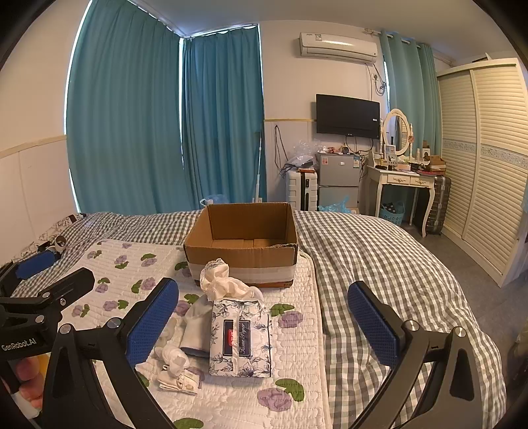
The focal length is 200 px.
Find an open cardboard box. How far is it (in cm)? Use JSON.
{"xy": [244, 238], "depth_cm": 55.1}
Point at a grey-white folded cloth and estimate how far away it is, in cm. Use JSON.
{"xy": [196, 323], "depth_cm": 29.2}
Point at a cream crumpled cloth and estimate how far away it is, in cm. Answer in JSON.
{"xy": [219, 280], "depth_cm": 30.6}
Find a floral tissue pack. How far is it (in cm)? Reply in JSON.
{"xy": [242, 333], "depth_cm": 24.0}
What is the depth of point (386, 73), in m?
1.513
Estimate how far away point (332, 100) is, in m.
1.728
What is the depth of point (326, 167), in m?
1.725
